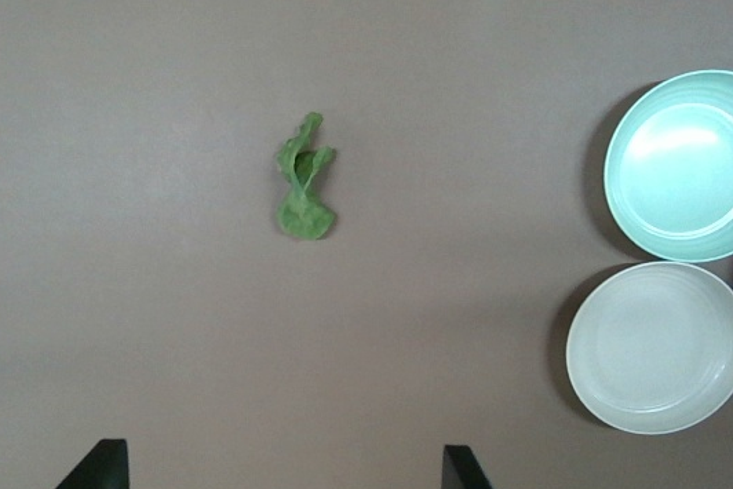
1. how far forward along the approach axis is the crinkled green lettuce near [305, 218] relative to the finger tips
41.1 cm
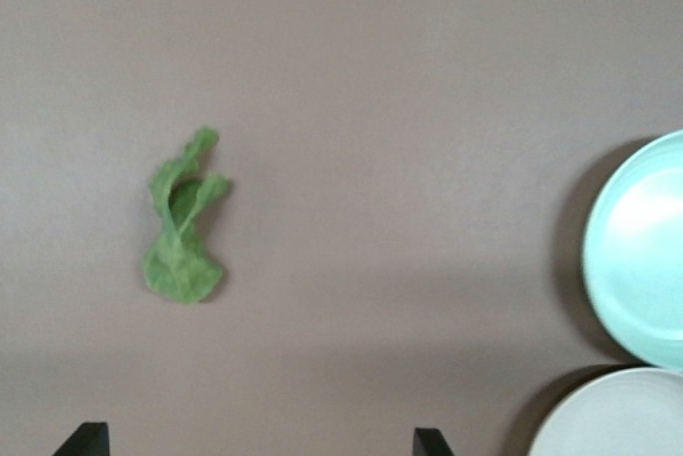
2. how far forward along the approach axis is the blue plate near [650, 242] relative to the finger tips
27.0 cm
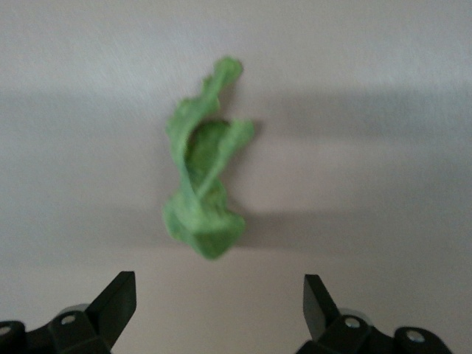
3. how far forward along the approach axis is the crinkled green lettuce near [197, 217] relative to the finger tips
2.1 cm
